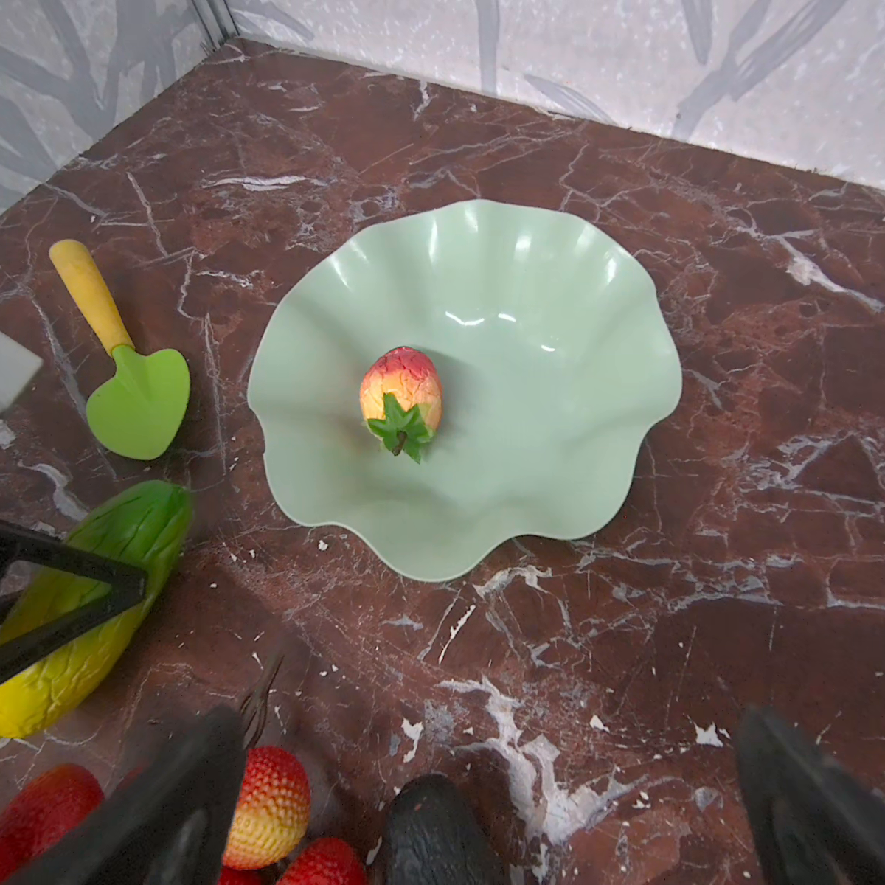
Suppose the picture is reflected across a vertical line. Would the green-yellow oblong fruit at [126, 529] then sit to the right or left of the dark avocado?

right

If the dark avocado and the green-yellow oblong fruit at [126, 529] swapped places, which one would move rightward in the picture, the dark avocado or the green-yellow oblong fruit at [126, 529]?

the green-yellow oblong fruit

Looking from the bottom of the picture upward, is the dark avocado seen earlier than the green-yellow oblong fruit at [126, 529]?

yes

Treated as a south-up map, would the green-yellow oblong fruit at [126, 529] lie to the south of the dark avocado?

yes

